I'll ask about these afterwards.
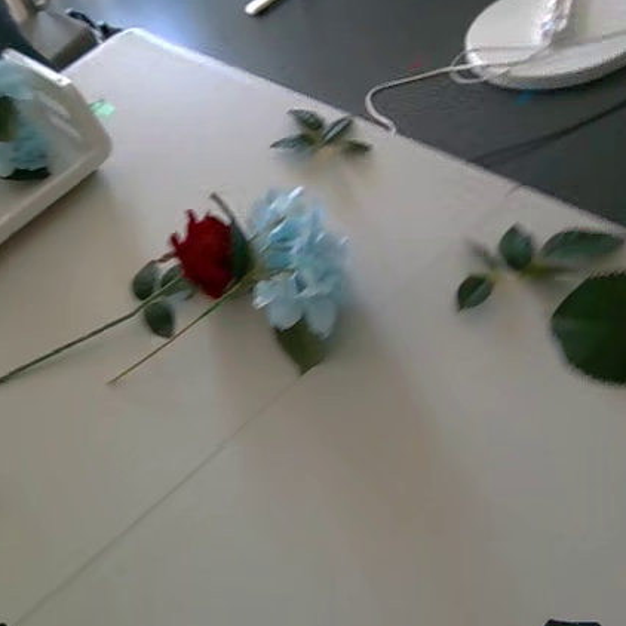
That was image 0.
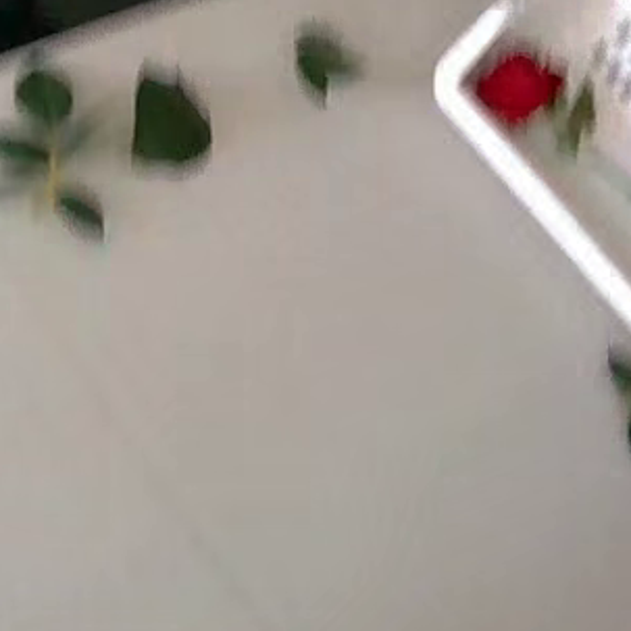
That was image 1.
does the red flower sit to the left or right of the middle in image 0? Left.
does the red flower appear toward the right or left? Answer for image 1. Right.
